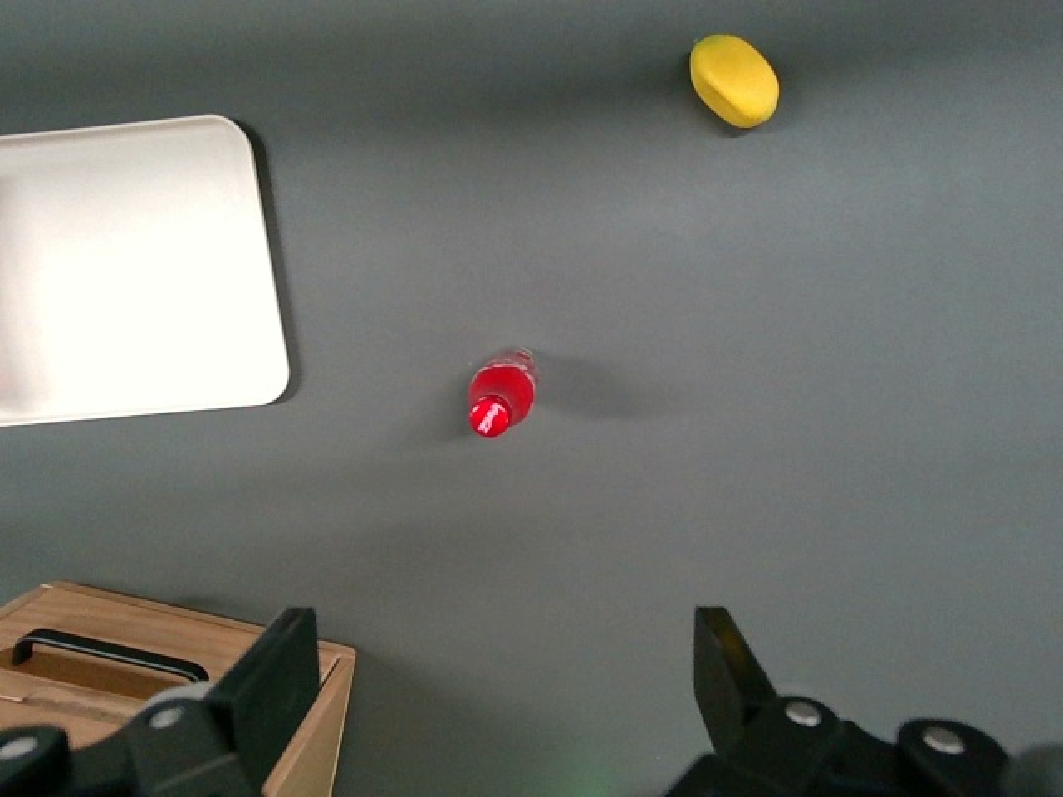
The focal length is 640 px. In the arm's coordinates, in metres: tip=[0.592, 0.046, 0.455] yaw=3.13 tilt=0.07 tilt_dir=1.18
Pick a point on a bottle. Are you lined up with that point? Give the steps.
Bottle: pixel (500, 394)
Spot straight below the gripper: (543, 361)
Error right in the picture ≈ -0.027 m
Error up in the picture ≈ -0.002 m
Picture right, in the arm's axes = (cos(yaw), sin(yaw)) = (cos(3.13), sin(3.13)) = (-1.000, 0.012)
Picture up, in the arm's axes = (-sin(yaw), cos(yaw)) = (-0.012, -1.000)
Move = error right · picture right + error up · picture up = -0.027 · (-1.000, 0.012) + (-0.002) · (-0.012, -1.000) = (0.027, 0.002) m
New position = tip + move = (0.592, 0.046) + (0.027, 0.002) = (0.619, 0.048) m
Length of the move = √(0.027² + 0.002²) = 0.027 m
Lined up (within 0.02 m)? 0.027 ≥ 0.02, so no
